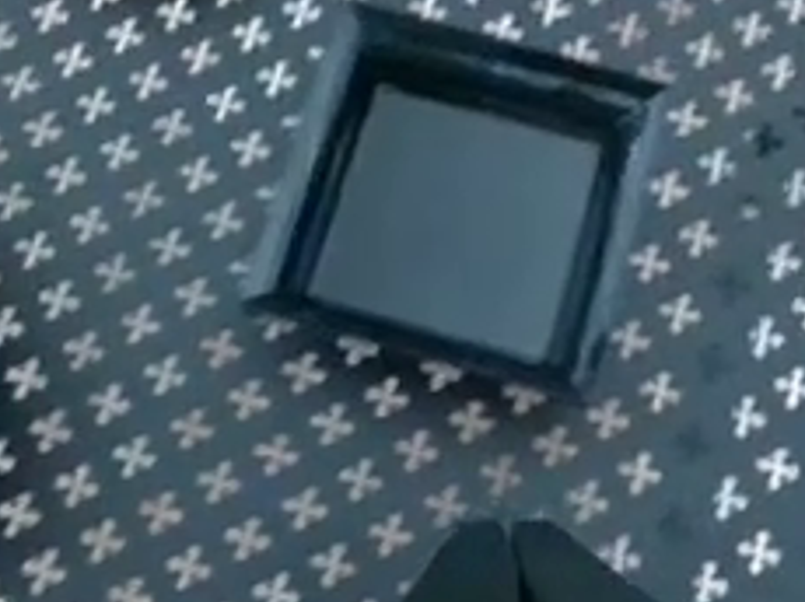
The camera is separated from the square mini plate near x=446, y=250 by 21cm.
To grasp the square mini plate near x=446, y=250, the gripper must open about 6cm.
